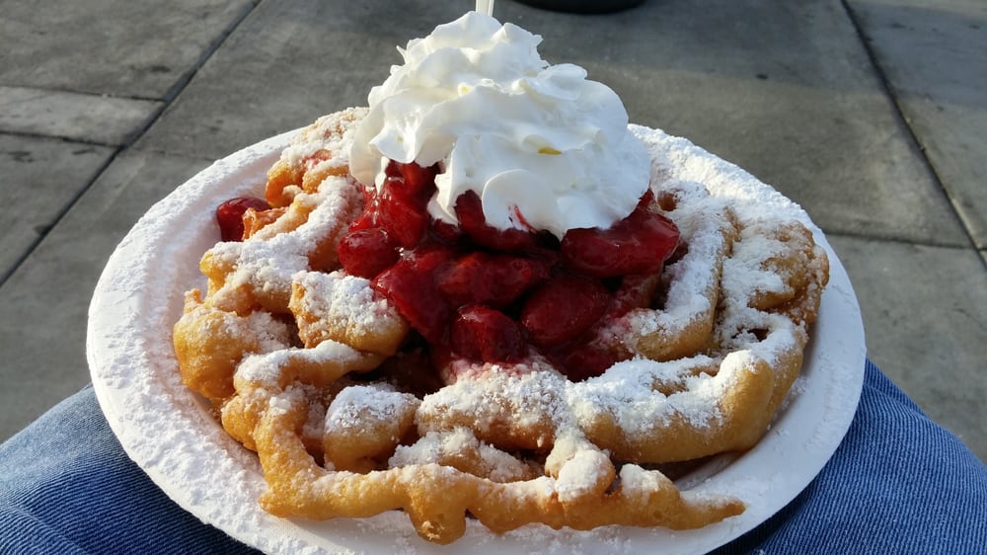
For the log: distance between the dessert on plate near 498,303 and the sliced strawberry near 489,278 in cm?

0.8 centimetres

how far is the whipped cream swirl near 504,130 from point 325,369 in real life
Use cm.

9.3 centimetres

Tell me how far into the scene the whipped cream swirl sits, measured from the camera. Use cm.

38.2 centimetres

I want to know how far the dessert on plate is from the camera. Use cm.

36.9 centimetres

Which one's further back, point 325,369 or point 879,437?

Point 879,437

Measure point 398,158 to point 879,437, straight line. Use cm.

17.8 centimetres

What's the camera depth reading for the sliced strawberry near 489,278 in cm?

36.6 centimetres

